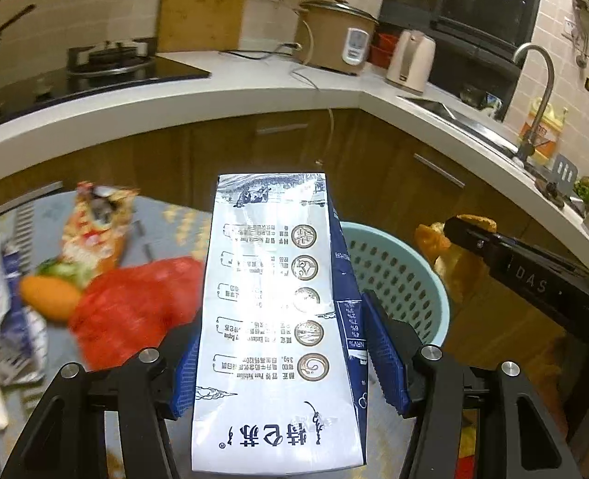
**Please determine whether pixel x=197, y=11 is closer to the camera than pixel x=332, y=456.
(a) Yes
(b) No**
b

**Pixel x=210, y=3 is how far from the camera?
(a) 274 cm
(b) 67 cm
(c) 172 cm
(d) 108 cm**
b

**Find the depth of pixel x=250, y=384.
(a) 9 cm
(b) 3 cm
(c) 4 cm
(d) 6 cm**
a

**Relative to the camera, is pixel x=228, y=250 nearer than pixel x=318, y=148?
(a) Yes
(b) No**
a

**depth from camera for pixel x=281, y=459
(a) 5 cm
(b) 10 cm
(c) 4 cm
(d) 7 cm**
d

**Straight-line distance, pixel x=250, y=384 to pixel x=197, y=11?
(a) 103 cm
(b) 157 cm
(c) 369 cm
(d) 241 cm**
a

